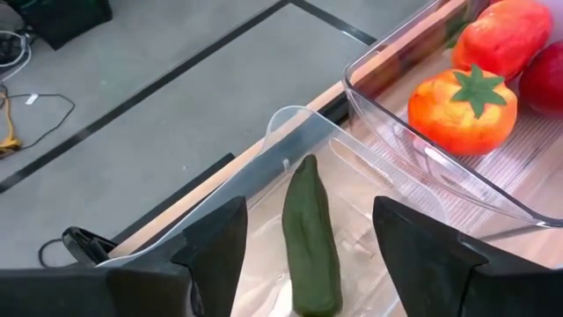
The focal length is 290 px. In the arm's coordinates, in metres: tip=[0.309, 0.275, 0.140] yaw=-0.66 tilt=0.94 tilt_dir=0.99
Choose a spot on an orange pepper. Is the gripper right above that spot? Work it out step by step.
Orange pepper: pixel (462, 102)
Spot straight below the gripper: (316, 272)
Offset right in the picture ~ 0.122 m
Offset up in the picture ~ 0.115 m
Picture right, in the arm's axes = (cos(yaw), sin(yaw)) = (cos(-0.66), sin(-0.66)) = (0.790, -0.613)
Picture up, in the arm's axes = (-sin(yaw), cos(yaw)) = (0.613, 0.790)
Move = offset right * picture right + offset up * picture up = 0.122 * (0.790, -0.613) + 0.115 * (0.613, 0.790) = (0.167, 0.016) m
New position = tip + move = (0.309, 0.275) + (0.167, 0.016) = (0.476, 0.291) m
Distance to move = sqrt(0.167**2 + 0.016**2) = 0.168 m
Lined up (within 0.02 m)? 0.168 >= 0.02, so no
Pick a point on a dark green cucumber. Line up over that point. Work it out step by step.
Dark green cucumber: pixel (305, 217)
Spot straight below the gripper: (316, 272)
Offset right in the picture ~ -0.005 m
Offset up in the picture ~ 0.041 m
Picture right, in the arm's axes = (cos(yaw), sin(yaw)) = (cos(-0.66), sin(-0.66)) = (0.790, -0.613)
Picture up, in the arm's axes = (-sin(yaw), cos(yaw)) = (0.613, 0.790)
Move = offset right * picture right + offset up * picture up = -0.005 * (0.790, -0.613) + 0.041 * (0.613, 0.790) = (0.021, 0.035) m
New position = tip + move = (0.309, 0.275) + (0.021, 0.035) = (0.330, 0.310) m
Distance to move = sqrt(0.021**2 + 0.035**2) = 0.041 m
Lined up before moving (within 0.02 m)? 0.041 >= 0.02, so no
